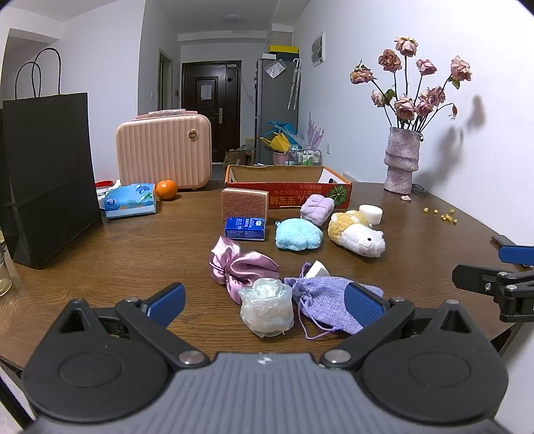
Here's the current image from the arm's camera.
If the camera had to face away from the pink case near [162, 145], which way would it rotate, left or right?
Right
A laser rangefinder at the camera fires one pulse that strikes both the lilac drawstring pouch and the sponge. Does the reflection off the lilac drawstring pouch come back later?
No
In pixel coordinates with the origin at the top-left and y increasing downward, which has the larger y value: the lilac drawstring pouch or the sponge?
The lilac drawstring pouch
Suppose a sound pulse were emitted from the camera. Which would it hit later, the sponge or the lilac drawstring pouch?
The sponge
